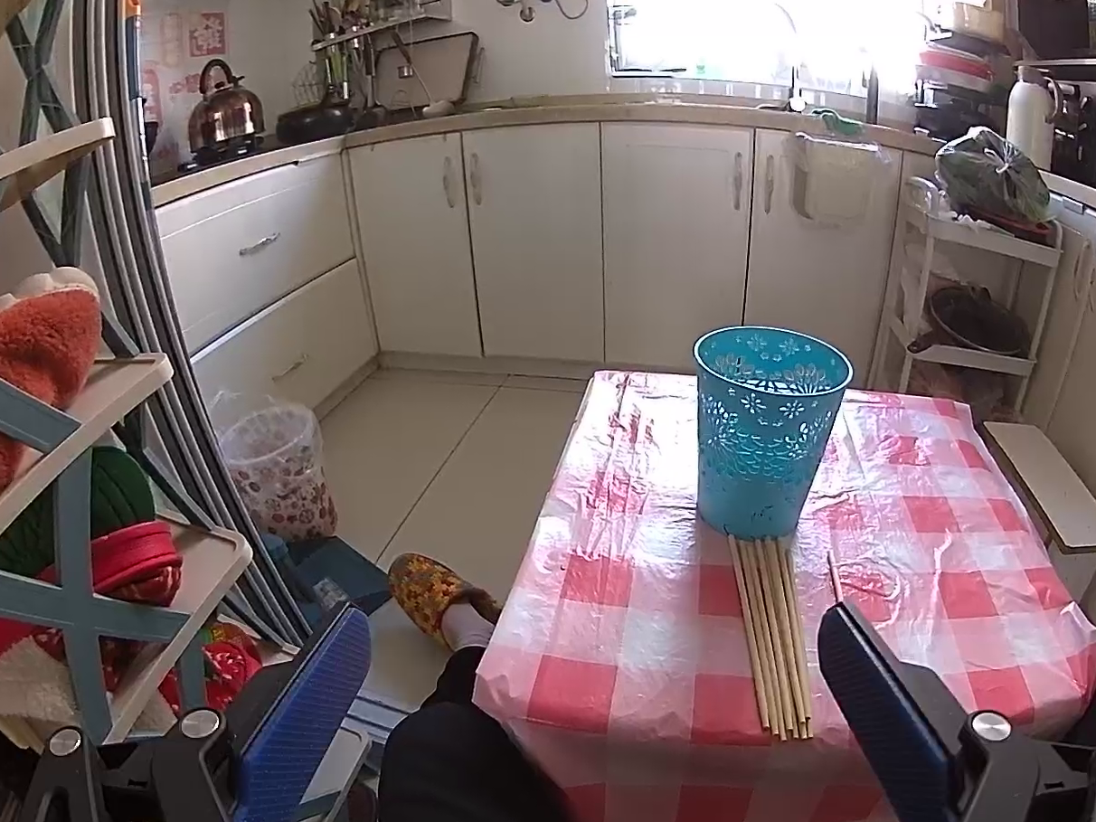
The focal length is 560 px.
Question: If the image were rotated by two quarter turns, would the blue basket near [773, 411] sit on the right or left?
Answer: left

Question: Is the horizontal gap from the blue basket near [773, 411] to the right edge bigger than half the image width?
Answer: no

